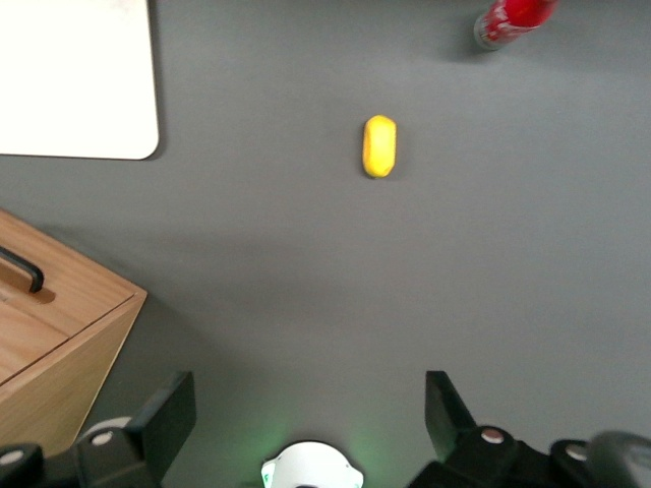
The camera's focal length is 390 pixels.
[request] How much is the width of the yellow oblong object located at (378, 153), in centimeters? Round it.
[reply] 4 cm
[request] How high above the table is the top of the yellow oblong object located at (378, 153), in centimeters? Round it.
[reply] 4 cm
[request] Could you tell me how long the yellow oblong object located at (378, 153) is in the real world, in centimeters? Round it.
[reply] 8 cm
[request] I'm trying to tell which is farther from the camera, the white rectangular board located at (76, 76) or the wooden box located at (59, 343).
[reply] the white rectangular board
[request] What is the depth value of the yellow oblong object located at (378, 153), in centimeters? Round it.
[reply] 52 cm
